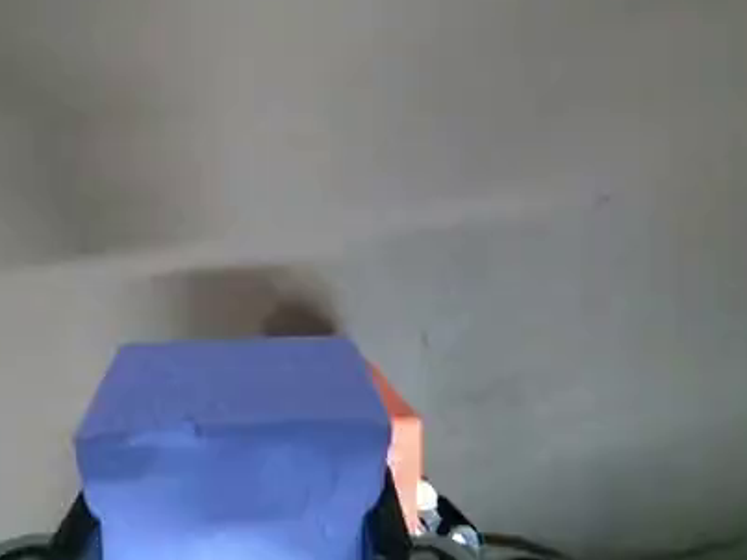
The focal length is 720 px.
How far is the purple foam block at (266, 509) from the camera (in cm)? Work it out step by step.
Physical size ≈ 5.0 cm
Edge pixels: (91, 509), (367, 509)
Apparent size = 367 − 91 = 276 px
Distance = focal length × physical size / apparent size = 720 × 5.0 / 276 = 13.0 cm
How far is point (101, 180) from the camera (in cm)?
29.1
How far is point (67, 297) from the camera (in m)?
0.296
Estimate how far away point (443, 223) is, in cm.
31.9
